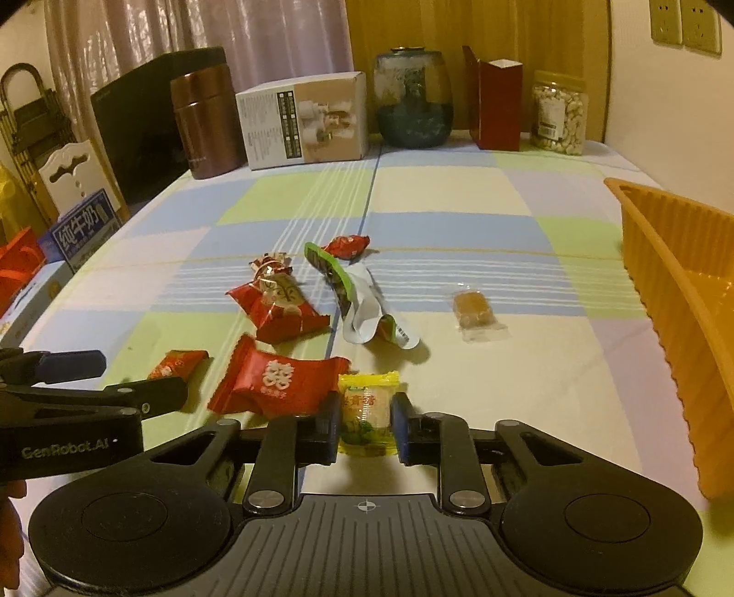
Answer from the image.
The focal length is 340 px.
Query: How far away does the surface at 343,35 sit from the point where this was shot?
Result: About 1009 mm
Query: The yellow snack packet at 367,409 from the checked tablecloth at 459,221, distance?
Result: About 232 mm
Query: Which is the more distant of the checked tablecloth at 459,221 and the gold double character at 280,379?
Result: The checked tablecloth
